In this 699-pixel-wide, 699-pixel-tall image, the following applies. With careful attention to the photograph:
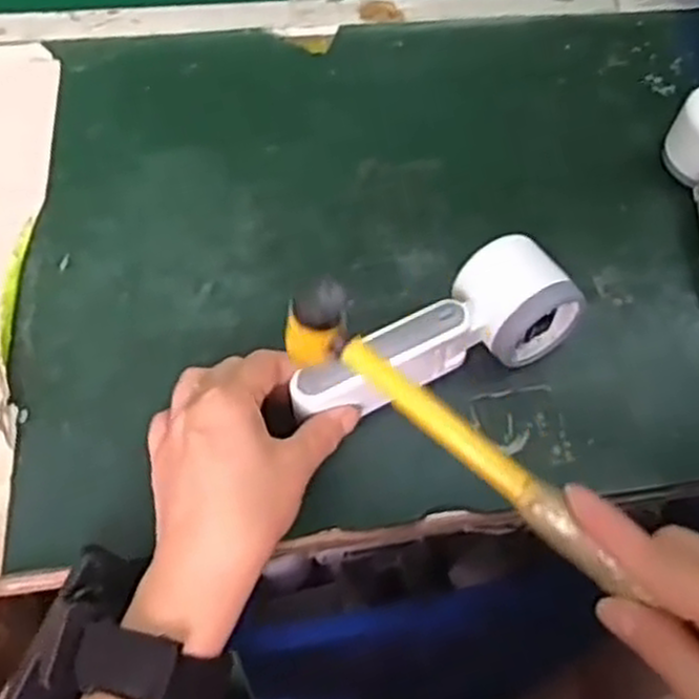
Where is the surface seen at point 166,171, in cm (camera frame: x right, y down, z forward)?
(-12.7, -12.5, 56.0)

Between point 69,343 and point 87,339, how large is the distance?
1.0 centimetres

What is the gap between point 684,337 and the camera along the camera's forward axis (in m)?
0.500

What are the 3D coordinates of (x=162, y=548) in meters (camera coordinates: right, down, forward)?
(-0.081, 0.084, 0.372)

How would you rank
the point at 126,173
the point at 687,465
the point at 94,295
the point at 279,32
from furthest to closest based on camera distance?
1. the point at 279,32
2. the point at 126,173
3. the point at 94,295
4. the point at 687,465

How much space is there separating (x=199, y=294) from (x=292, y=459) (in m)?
0.153

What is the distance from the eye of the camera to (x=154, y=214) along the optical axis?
21.22 inches

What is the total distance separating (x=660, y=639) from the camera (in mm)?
334

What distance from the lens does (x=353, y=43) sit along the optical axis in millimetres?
640

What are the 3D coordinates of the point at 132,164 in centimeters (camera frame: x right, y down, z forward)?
(-15.1, -13.0, 56.2)

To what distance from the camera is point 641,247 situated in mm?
534

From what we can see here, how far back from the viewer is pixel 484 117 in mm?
581

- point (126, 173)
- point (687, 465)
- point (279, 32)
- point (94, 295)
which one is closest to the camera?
point (687, 465)

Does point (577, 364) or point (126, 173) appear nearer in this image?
point (577, 364)

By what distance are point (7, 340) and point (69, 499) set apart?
10.2cm

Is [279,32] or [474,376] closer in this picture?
[474,376]

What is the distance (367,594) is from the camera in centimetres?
83.4

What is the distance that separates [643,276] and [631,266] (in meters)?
0.010

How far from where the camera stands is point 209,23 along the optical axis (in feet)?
2.113

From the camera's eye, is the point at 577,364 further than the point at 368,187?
No

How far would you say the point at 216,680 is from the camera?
2.243ft

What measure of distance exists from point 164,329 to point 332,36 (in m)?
0.302

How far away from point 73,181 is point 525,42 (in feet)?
1.182
